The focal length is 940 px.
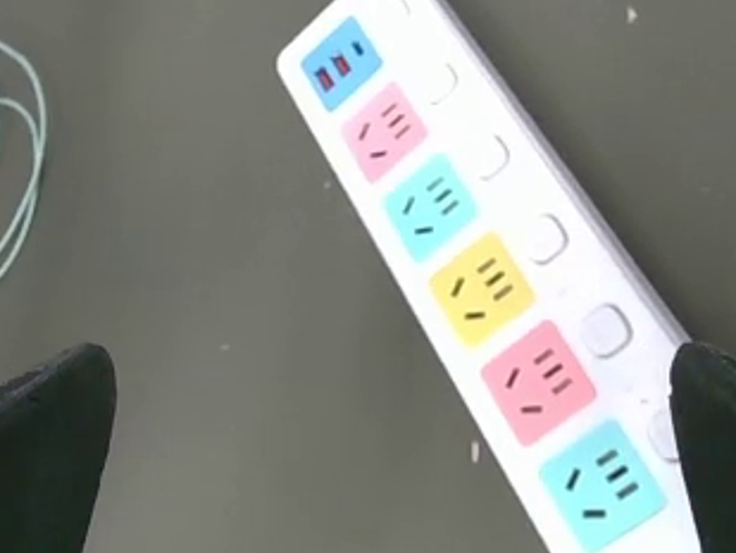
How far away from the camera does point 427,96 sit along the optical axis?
0.380m

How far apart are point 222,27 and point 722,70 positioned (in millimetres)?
267

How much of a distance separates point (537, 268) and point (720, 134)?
86mm

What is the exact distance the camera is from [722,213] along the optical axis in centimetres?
33.6

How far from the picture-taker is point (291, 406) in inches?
16.83

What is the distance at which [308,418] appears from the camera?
421mm

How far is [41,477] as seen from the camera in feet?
0.404

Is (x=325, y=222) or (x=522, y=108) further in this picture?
(x=325, y=222)

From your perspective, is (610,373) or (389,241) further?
(389,241)

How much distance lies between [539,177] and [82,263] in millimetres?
285

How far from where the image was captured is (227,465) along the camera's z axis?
441mm

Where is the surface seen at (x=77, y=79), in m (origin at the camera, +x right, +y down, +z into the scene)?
(-0.172, -0.117, 0.556)

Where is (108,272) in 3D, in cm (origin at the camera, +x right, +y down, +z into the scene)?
(-13.9, -0.2, 51.1)

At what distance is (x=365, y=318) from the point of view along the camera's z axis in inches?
16.28

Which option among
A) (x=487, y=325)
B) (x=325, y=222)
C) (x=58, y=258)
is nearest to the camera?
(x=487, y=325)

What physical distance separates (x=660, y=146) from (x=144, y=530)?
30.2cm

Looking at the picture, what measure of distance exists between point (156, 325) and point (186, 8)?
0.176m

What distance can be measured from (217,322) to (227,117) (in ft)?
0.349

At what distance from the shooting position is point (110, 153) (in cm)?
52.8

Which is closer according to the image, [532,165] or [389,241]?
[532,165]

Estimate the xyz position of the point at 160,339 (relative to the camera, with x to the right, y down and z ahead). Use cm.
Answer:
(-10.5, 3.2, 48.0)

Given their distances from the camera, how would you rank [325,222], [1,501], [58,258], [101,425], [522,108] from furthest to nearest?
1. [58,258]
2. [325,222]
3. [522,108]
4. [101,425]
5. [1,501]

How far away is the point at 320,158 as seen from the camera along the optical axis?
0.444 metres
